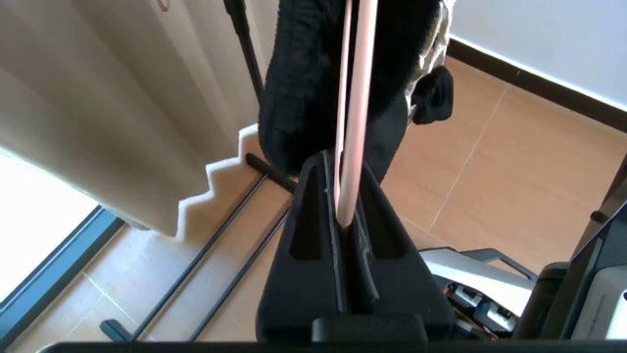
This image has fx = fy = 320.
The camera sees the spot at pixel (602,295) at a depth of 27 cm.
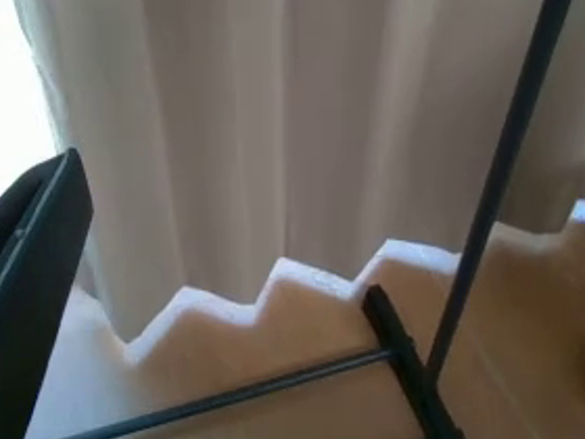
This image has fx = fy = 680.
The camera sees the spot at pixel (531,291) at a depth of 122 cm.
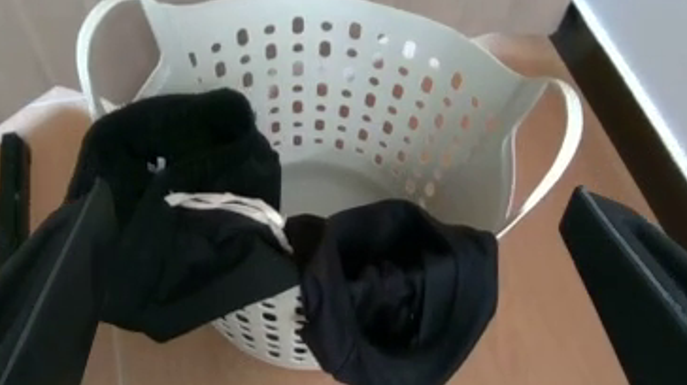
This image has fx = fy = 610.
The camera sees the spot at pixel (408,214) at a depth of 58 cm.
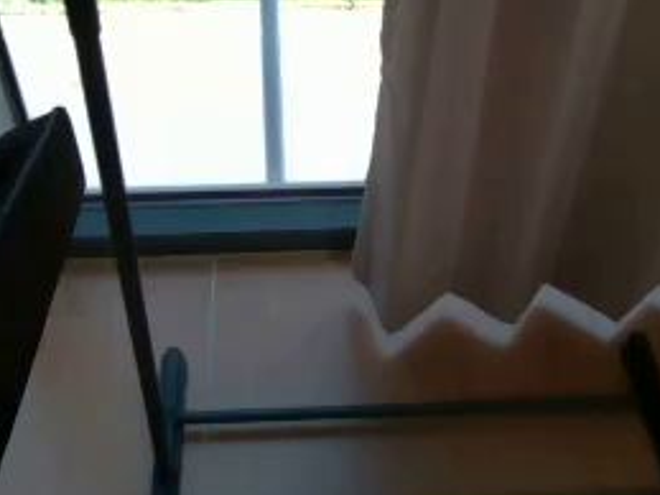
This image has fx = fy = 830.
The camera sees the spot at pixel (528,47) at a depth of 101 cm.
